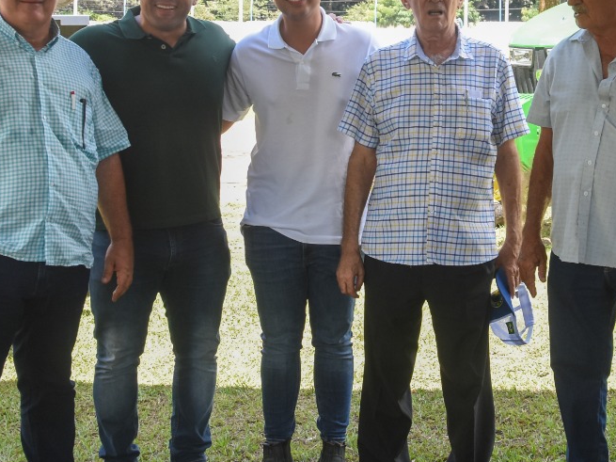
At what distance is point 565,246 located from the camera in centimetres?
366

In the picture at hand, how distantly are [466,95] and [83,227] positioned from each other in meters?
1.28

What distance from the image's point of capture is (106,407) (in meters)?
4.18

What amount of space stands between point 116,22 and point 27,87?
0.46 meters

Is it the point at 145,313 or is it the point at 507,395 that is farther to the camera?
the point at 507,395

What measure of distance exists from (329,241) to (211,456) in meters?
1.21

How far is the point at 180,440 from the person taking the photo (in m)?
4.37

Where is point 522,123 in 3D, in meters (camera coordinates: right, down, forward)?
(0.71, -0.35, 3.87)

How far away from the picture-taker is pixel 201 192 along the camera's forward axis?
13.4 ft

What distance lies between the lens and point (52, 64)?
370cm

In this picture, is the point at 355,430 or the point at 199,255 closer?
the point at 199,255

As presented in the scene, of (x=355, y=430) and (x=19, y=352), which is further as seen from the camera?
(x=355, y=430)

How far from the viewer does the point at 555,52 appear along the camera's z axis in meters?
3.71

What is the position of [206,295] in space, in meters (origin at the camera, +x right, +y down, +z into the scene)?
(-0.35, 0.22, 4.19)

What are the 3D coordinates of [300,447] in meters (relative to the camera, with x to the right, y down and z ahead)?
(-0.02, 0.87, 4.88)

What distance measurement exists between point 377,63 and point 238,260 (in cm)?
473

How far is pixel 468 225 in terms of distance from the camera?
3816mm

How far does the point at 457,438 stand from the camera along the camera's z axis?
4121 mm

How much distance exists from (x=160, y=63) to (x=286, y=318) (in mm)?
981

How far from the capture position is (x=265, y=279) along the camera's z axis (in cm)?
415

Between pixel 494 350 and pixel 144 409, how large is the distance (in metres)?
1.94
